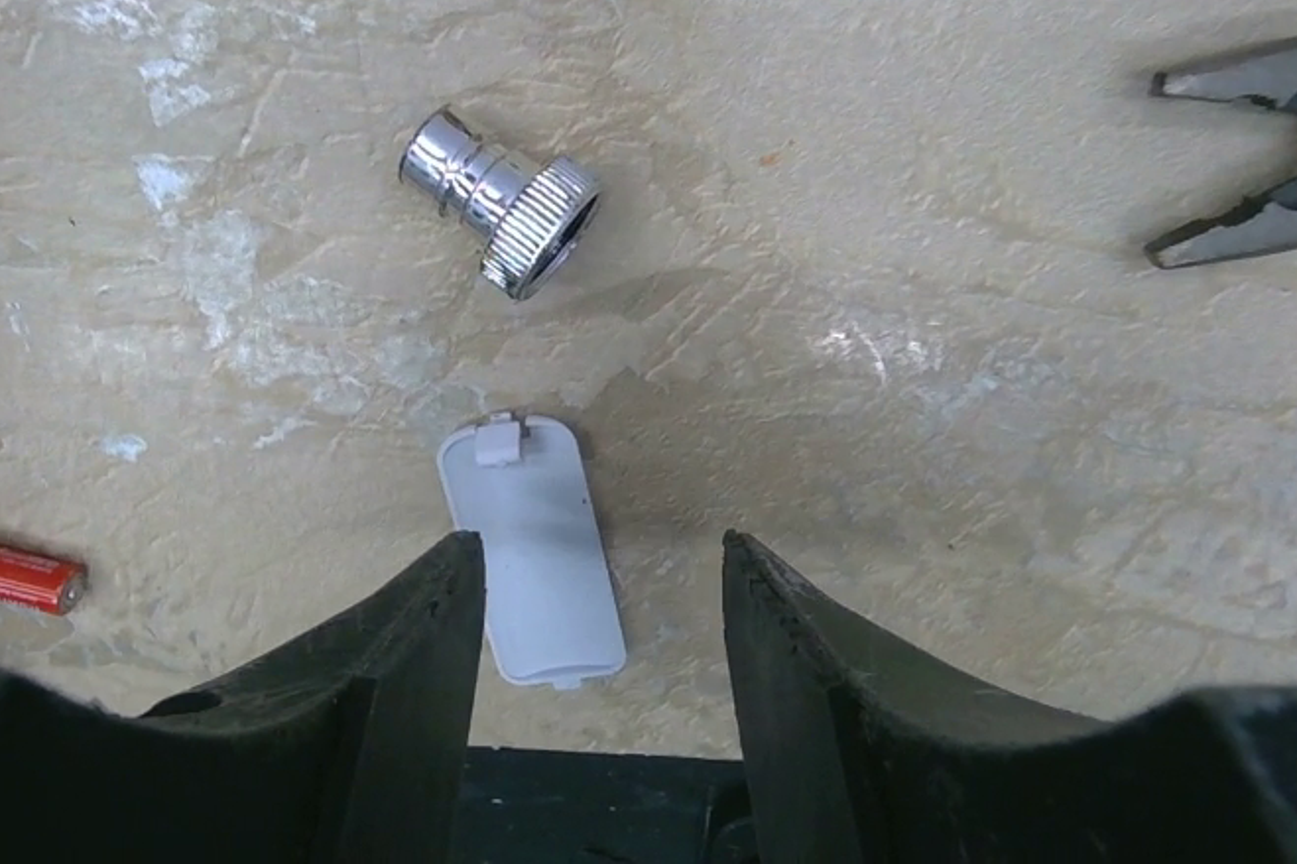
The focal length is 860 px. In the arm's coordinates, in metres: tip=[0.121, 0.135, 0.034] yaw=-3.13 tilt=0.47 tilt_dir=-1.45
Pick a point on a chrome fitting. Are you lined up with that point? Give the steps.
Chrome fitting: pixel (526, 205)
Where the gripper would land: (610, 496)
Error right in the picture ≈ -0.011 m
Error up in the picture ≈ 0.060 m
Picture right, in the arm's axes = (cos(yaw), sin(yaw)) = (cos(-3.13), sin(-3.13)) = (-1.000, -0.012)
Picture up, in the arm's axes = (-sin(yaw), cos(yaw)) = (0.012, -1.000)
Move = error right × picture right + error up × picture up = -0.011 × (-1.000, -0.012) + 0.060 × (0.012, -1.000) = (0.012, -0.060) m
Target = tip + move = (0.121, 0.135) + (0.012, -0.060) = (0.133, 0.075) m
Distance to move = √(0.012² + (-0.060)²) = 0.061 m
Lined up (within 0.02 m)? 0.061 ≥ 0.02, so no
